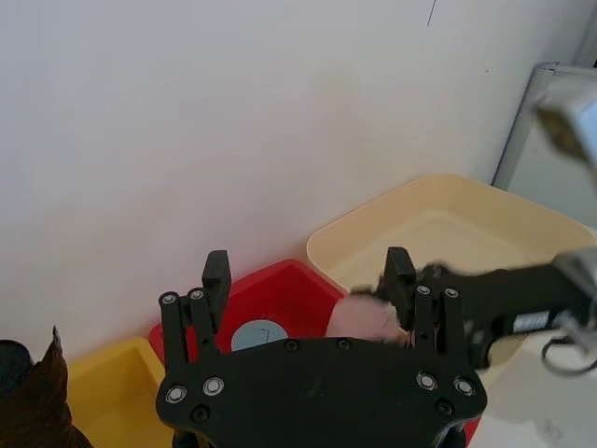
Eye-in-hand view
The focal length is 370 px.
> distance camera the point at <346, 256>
~52.6 cm.
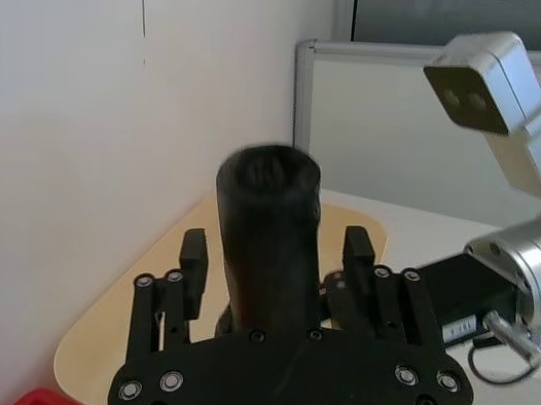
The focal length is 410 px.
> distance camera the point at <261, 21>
~63.4 cm.
